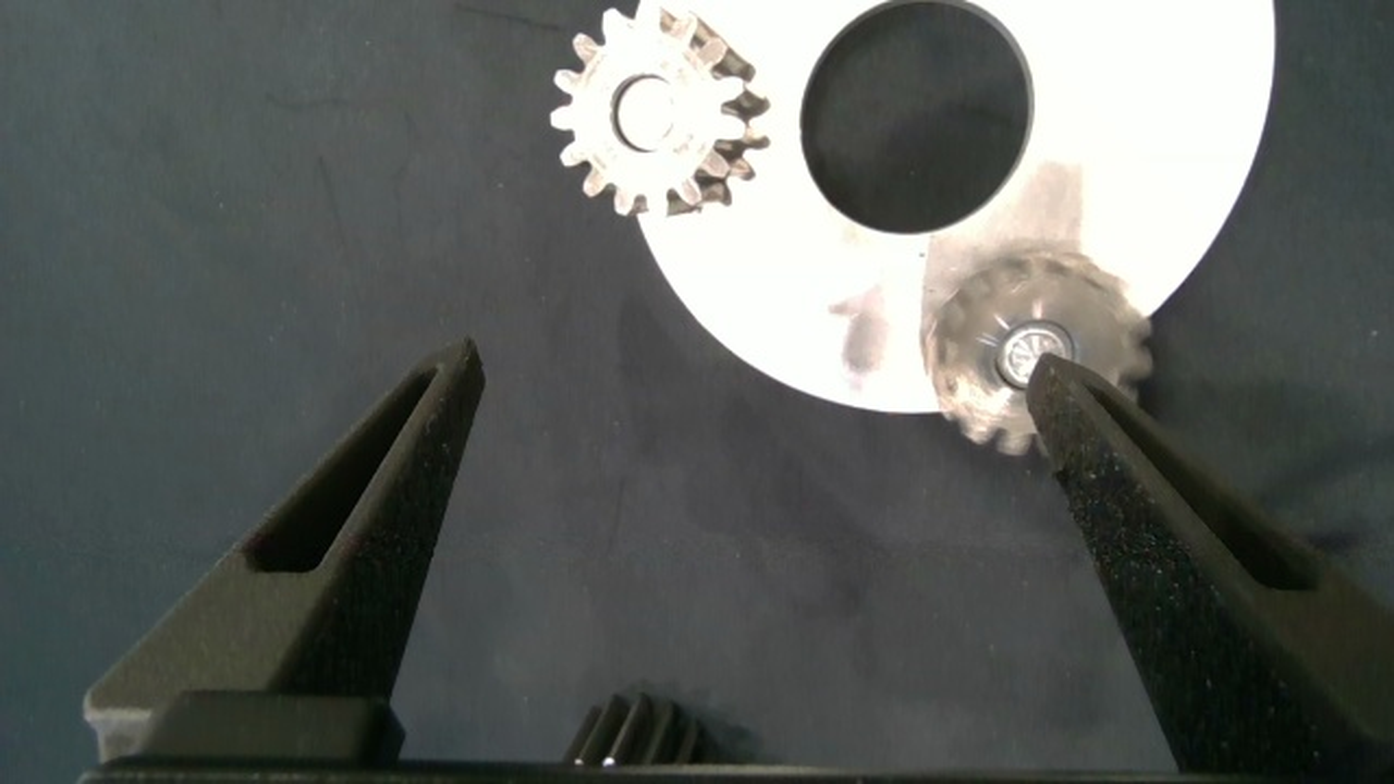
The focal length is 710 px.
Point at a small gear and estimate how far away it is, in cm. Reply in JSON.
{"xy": [661, 109], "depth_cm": 14.1}
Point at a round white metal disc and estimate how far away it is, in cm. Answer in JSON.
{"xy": [811, 290], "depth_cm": 17.4}
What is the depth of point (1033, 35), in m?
0.149
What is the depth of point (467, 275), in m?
0.207
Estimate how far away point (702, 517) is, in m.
0.211
